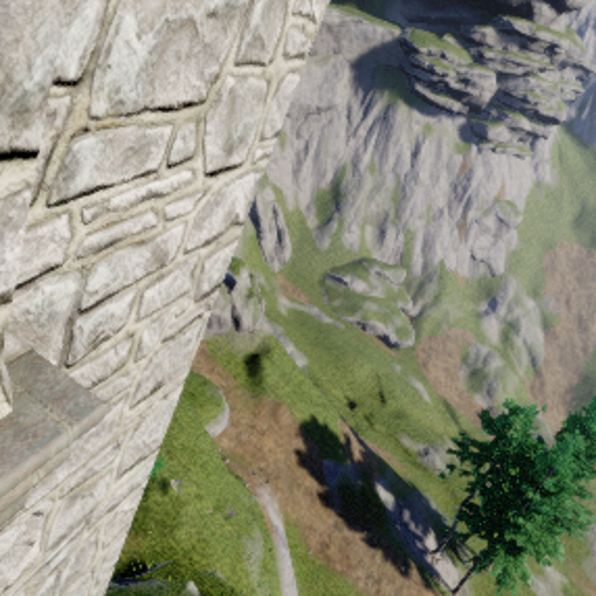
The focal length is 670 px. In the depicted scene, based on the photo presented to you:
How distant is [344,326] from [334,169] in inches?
764

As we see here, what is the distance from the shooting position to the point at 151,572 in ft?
75.7

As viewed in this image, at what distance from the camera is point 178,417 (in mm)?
28221

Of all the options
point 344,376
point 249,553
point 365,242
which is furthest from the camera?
point 365,242

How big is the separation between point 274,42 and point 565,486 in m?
39.3

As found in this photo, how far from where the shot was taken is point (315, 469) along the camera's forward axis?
144 feet

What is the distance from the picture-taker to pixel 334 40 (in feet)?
243

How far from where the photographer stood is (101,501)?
19.5ft

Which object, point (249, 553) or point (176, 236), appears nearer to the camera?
point (176, 236)

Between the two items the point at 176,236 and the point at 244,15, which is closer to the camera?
the point at 244,15

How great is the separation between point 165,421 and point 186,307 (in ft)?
5.13

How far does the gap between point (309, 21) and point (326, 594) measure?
37993 mm

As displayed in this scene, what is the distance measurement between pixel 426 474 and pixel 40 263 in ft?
182

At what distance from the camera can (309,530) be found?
41.0m

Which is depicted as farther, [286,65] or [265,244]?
[265,244]

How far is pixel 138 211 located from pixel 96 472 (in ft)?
8.44

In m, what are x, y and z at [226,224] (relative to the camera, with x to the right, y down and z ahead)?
(-0.55, -0.59, 5.06)

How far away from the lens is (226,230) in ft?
16.8

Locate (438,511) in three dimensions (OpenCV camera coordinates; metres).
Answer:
(9.79, 14.31, 50.81)

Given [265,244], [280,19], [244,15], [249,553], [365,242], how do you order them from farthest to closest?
[365,242], [265,244], [249,553], [280,19], [244,15]

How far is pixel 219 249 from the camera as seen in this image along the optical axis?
5.23 metres

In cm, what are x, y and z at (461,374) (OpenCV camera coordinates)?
(1794, 758, 7694)

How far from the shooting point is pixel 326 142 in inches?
3032
